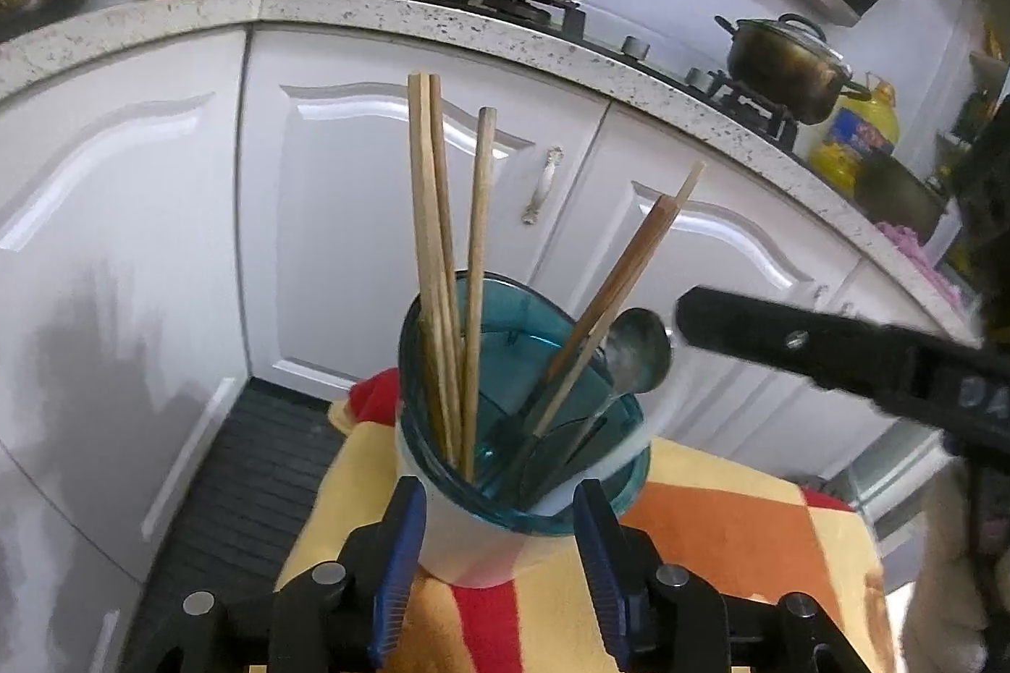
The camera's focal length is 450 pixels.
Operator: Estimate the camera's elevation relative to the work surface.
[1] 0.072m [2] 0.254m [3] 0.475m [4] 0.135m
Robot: [2] 0.254m
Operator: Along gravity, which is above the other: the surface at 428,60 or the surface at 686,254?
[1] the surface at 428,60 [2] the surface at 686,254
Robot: [1] the surface at 428,60
